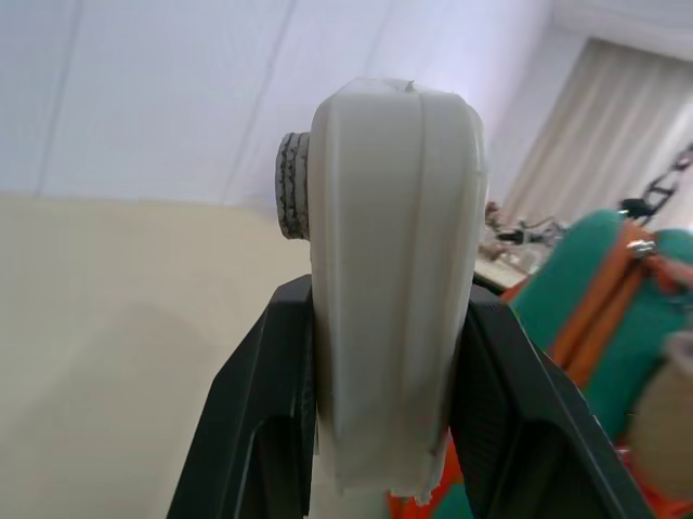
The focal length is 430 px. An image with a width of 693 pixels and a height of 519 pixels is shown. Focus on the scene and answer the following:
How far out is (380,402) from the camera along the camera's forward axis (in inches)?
2.98

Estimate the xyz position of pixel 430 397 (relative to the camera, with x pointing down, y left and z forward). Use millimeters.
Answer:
(24, -15, 75)

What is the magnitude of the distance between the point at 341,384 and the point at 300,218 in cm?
3.0

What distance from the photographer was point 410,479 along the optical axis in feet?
0.278

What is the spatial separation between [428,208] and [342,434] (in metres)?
0.044

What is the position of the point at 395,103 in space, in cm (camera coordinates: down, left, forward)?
(-2.6, -0.8, 6.9)

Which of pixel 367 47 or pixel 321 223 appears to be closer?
pixel 321 223

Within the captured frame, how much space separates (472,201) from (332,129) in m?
0.025

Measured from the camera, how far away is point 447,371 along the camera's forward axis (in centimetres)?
7.3

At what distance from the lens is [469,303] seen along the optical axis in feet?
0.245

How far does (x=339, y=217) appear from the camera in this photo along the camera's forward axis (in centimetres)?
6.7

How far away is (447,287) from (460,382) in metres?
0.018

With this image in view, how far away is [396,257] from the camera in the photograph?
2.68 inches

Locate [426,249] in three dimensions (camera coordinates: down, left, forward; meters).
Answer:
(-0.002, -0.013, 0.067)

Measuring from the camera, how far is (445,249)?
2.65 inches

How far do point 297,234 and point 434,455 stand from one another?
0.050m

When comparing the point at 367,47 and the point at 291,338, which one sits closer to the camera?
the point at 291,338

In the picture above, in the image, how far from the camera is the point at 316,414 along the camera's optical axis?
79 mm

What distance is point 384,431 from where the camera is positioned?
79 millimetres

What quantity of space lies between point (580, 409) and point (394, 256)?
0.035 m
